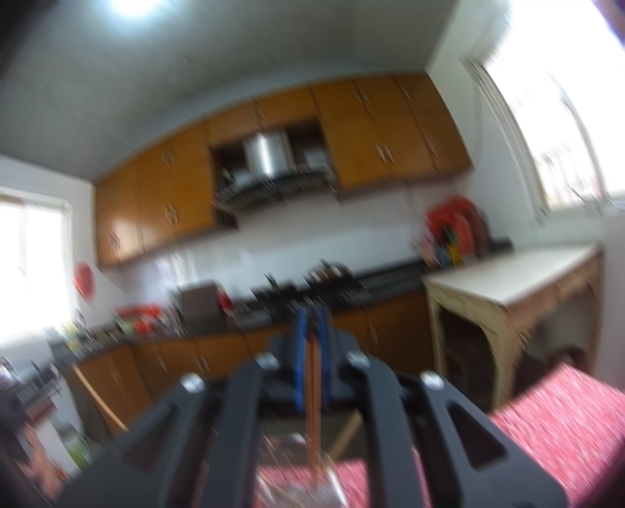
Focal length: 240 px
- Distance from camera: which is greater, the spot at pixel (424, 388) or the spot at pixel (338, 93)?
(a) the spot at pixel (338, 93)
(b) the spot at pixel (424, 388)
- (a)
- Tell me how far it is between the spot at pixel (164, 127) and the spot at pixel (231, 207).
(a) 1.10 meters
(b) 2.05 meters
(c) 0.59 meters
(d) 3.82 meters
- (a)
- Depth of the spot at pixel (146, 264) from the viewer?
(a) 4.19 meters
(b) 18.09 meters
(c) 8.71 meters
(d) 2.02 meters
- (d)
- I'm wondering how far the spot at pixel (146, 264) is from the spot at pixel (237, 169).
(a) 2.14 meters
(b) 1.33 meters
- (b)
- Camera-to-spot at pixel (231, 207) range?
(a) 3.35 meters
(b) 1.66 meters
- (b)
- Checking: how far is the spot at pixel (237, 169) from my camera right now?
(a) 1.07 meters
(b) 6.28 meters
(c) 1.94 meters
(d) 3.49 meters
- (c)
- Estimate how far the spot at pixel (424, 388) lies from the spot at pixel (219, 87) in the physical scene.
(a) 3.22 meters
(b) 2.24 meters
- (b)
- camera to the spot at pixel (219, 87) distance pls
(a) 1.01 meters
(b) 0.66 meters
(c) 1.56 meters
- (c)
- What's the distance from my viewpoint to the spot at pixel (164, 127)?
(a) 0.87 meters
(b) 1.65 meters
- (b)
